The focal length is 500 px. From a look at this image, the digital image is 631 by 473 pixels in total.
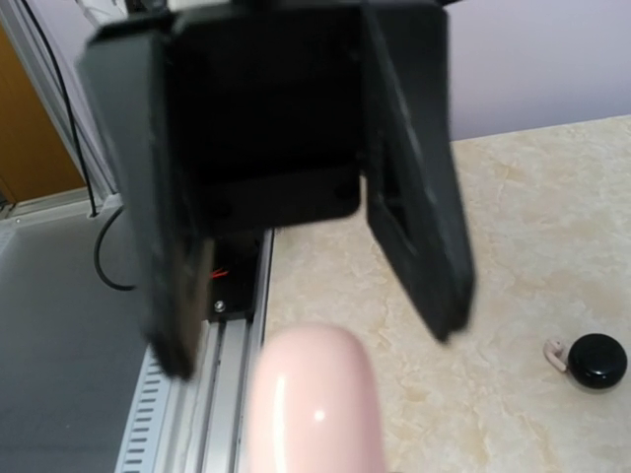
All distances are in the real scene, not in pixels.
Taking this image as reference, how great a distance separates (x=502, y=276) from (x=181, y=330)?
18.12 inches

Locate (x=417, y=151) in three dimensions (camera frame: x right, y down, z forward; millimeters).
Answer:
(20, -16, 93)

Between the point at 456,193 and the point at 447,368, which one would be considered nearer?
the point at 456,193

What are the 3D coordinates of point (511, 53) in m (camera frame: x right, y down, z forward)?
(0.278, -0.253, 0.645)

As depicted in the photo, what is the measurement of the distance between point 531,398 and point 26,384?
1.716 ft

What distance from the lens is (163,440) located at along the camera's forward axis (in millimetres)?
428

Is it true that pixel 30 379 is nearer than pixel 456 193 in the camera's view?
No

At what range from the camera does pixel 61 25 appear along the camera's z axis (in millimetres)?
621

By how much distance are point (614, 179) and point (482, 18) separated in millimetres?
269

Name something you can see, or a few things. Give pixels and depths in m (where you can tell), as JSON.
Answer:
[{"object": "pale pink pod", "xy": [315, 403]}, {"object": "case", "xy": [597, 360], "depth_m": 0.370}]

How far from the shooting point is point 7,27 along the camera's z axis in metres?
0.595

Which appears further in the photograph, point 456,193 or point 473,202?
point 473,202

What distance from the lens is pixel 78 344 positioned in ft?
1.792

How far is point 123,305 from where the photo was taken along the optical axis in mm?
579

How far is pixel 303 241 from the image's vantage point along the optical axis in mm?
597

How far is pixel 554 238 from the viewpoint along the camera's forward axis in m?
0.507

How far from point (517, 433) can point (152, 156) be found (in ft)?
1.229

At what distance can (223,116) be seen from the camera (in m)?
0.130
